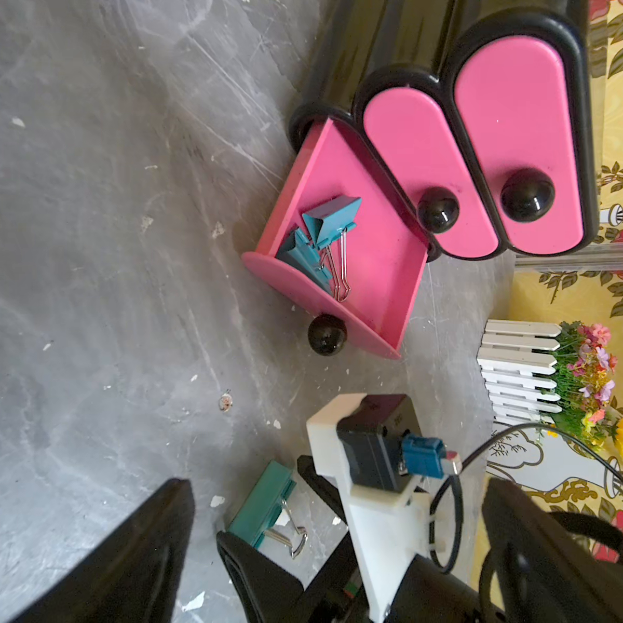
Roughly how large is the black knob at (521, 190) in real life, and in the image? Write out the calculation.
Real size ≈ 3.0 cm
Edge pixels: (508, 179), (547, 211)
Size in pixels = √((547 - 508)² + (211 - 179)²) = 50 px
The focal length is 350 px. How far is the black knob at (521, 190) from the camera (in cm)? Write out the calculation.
Depth = focal length × real size / size in pixels = 350 × 3.0 / 50 = 21.0 cm
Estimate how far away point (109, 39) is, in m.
0.173
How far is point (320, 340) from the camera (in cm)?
25.9
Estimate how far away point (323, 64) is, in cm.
24.4
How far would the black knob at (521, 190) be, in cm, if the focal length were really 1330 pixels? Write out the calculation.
Depth = focal length × real size / size in pixels = 1330 × 3.0 / 50 = 79.8 cm
